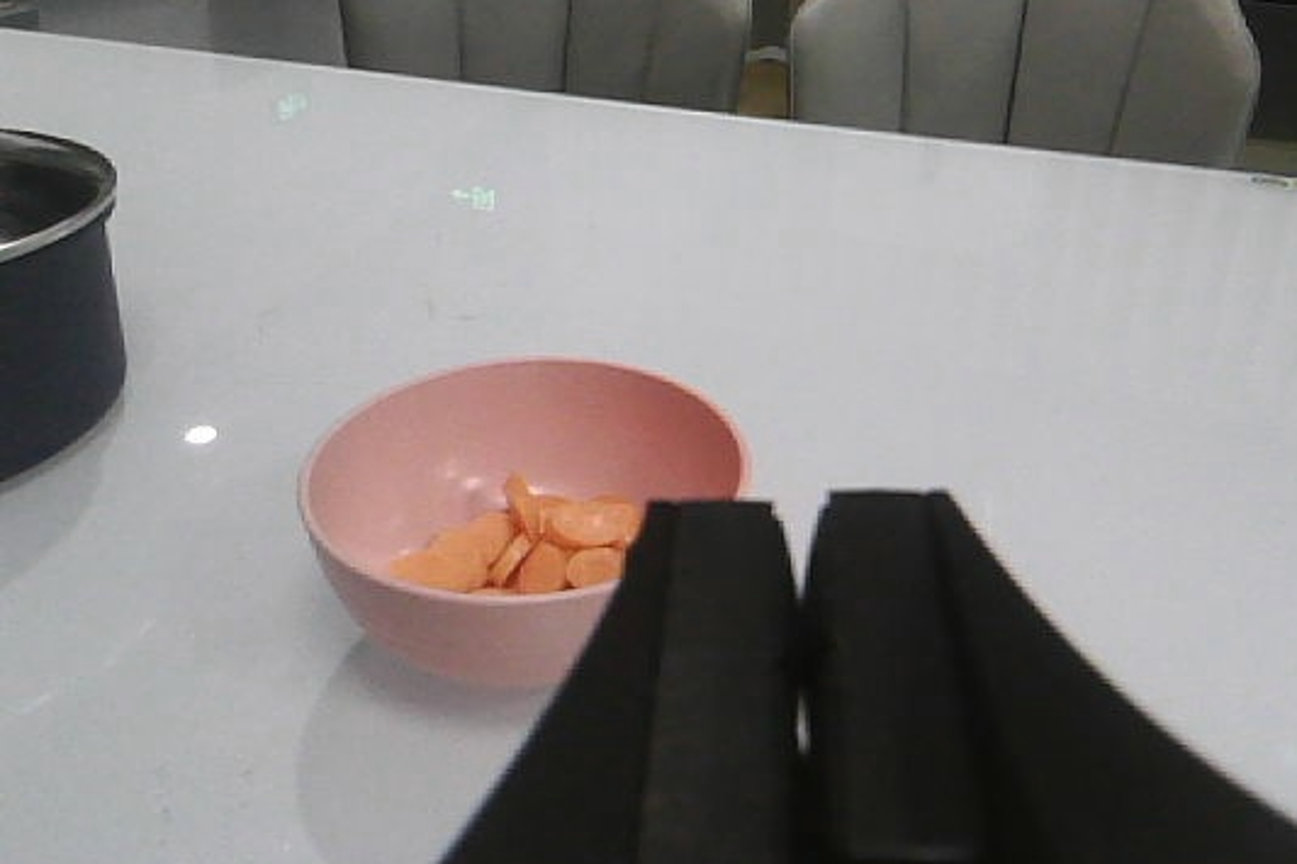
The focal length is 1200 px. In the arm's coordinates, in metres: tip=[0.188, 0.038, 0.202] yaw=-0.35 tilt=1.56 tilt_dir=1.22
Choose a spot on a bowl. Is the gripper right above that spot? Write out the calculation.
Bowl: at (414, 463)
Going straight down, the gripper lands: below the picture
Error right in the picture ≈ -0.127 m
Error up in the picture ≈ 0.262 m
Picture right, in the arm's axes = (cos(yaw), sin(yaw)) = (cos(-0.35), sin(-0.35)) = (0.939, -0.343)
Picture up, in the arm's axes = (-sin(yaw), cos(yaw)) = (0.343, 0.939)
Move = error right × picture right + error up × picture up = -0.127 × (0.939, -0.343) + 0.262 × (0.343, 0.939) = (-0.029, 0.290) m
Target = tip + move = (0.188, 0.038) + (-0.029, 0.290) = (0.159, 0.328) m
Length of the move = √((-0.029)² + 0.290²) = 0.291 m
Lined up (within 0.02 m)? 0.291 ≥ 0.02, so no
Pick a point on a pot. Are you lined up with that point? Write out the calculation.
Pot: at (62, 337)
Going straight down, the gripper lands: below the picture
Error right in the picture ≈ -0.265 m
Error up in the picture ≈ 0.304 m
Picture right, in the arm's axes = (cos(yaw), sin(yaw)) = (cos(-0.35), sin(-0.35)) = (0.939, -0.343)
Picture up, in the arm's axes = (-sin(yaw), cos(yaw)) = (0.343, 0.939)
Move = error right × picture right + error up × picture up = -0.265 × (0.939, -0.343) + 0.304 × (0.343, 0.939) = (-0.145, 0.376) m
Target = tip + move = (0.188, 0.038) + (-0.145, 0.376) = (0.043, 0.414) m
Length of the move = √((-0.145)² + 0.376²) = 0.403 m
Lined up (within 0.02 m)? 0.403 ≥ 0.02, so no
